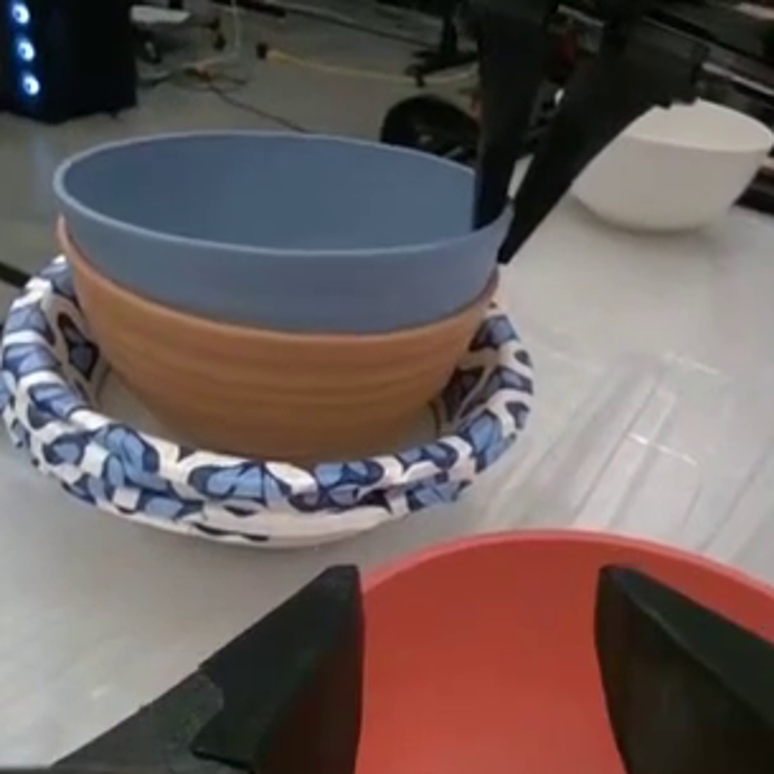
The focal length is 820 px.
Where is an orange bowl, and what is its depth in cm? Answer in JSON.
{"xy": [267, 371], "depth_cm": 24.5}
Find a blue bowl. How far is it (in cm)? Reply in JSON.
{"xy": [275, 224], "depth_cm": 33.7}
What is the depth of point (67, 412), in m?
0.240
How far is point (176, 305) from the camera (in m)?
0.237
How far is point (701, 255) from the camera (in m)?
0.595
